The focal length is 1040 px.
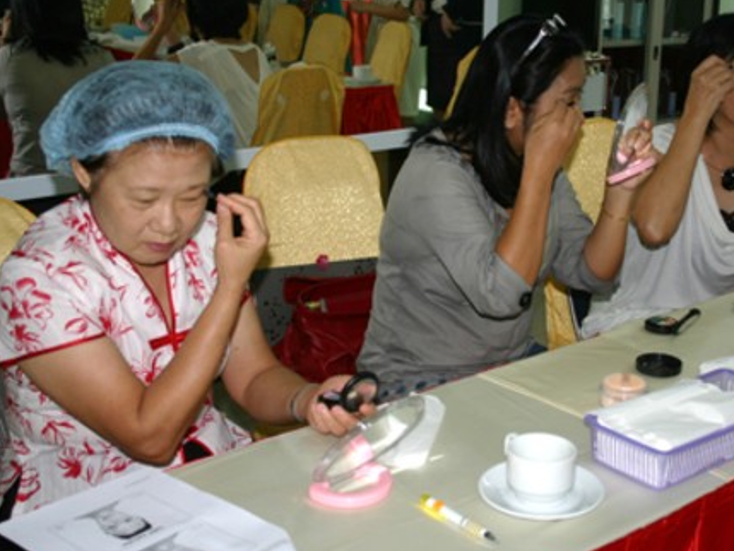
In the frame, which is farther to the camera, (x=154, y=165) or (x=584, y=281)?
(x=584, y=281)

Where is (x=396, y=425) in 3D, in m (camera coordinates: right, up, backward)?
(0.04, -0.19, -1.30)

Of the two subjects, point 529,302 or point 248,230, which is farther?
point 529,302

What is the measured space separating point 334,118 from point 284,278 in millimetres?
1616

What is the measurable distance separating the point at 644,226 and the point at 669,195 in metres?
0.09

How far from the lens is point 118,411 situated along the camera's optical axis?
4.59ft

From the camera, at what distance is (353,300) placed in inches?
84.2

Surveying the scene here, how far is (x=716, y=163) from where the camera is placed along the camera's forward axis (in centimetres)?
223

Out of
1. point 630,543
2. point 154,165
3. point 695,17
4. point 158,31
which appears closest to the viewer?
point 630,543

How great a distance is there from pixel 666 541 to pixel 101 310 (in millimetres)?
808

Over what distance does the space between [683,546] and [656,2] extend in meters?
4.56

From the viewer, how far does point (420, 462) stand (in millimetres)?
1273

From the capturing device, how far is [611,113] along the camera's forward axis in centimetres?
549

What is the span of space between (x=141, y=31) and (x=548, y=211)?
1780 millimetres

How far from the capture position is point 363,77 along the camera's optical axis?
13.6 feet

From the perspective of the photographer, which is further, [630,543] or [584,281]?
[584,281]

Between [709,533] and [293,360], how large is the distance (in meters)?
1.03

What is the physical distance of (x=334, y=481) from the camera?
1.20 m

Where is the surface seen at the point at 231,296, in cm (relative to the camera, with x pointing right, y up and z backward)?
(-18, -3, -141)

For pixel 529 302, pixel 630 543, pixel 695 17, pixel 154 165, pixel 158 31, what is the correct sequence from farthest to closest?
pixel 695 17 > pixel 158 31 > pixel 529 302 > pixel 154 165 > pixel 630 543

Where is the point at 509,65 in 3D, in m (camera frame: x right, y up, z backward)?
(0.25, 0.37, -1.80)

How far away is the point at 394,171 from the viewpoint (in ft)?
15.0

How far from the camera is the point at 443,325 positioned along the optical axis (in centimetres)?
190
